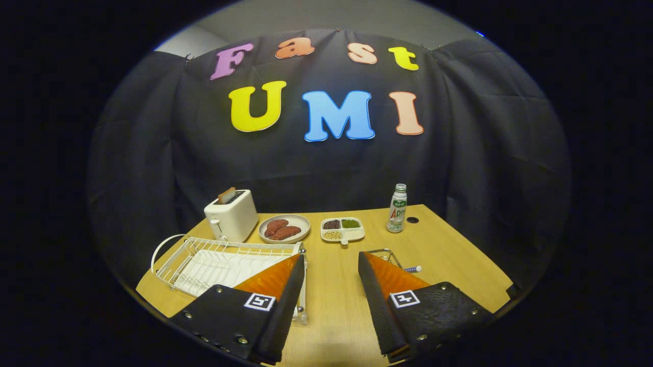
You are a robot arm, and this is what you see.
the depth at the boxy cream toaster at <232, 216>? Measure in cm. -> Maybe 47 centimeters.
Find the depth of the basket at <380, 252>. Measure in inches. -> It's 18 inches away.
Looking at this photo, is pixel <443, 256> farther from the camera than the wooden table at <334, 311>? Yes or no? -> yes
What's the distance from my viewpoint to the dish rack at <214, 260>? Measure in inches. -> 15 inches.
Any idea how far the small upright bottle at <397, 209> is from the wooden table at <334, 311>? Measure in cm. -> Estimated: 41 centimeters.
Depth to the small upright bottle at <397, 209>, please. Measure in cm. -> Depth: 53 centimeters.
